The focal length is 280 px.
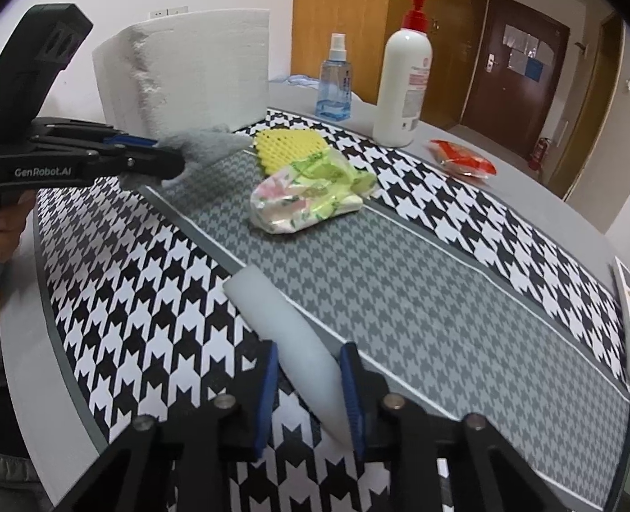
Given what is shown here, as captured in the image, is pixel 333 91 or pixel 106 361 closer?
pixel 106 361

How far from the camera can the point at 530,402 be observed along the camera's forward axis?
0.351 feet

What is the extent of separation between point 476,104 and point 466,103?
5.45 inches

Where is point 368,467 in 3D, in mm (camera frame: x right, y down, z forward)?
(24, 89, 91)

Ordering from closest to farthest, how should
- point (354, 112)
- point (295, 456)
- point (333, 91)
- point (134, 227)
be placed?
point (295, 456) < point (134, 227) < point (333, 91) < point (354, 112)

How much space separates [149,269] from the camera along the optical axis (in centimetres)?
15.7

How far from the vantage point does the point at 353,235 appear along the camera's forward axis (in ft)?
0.616

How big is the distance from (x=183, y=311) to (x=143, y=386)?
4.8 cm

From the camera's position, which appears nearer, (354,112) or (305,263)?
(305,263)

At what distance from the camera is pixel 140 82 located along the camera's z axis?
179 millimetres

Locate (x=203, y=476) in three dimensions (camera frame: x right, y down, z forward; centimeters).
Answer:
(-2.5, 4.8, 4.3)

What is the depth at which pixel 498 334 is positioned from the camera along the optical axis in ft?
0.458

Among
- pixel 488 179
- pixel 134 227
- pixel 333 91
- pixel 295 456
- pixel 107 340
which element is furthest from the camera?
pixel 333 91

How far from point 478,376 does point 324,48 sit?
1.628 m

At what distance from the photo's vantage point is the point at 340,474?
8.9 cm

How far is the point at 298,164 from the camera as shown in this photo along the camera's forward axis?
18.0cm

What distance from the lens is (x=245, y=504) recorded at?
7.6cm

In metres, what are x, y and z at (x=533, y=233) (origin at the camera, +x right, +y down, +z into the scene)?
(0.226, -0.029, 0.218)

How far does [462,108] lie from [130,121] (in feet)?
12.261

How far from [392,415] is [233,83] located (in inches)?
13.19

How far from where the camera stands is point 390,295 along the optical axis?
0.155 m

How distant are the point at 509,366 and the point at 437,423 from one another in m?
0.100
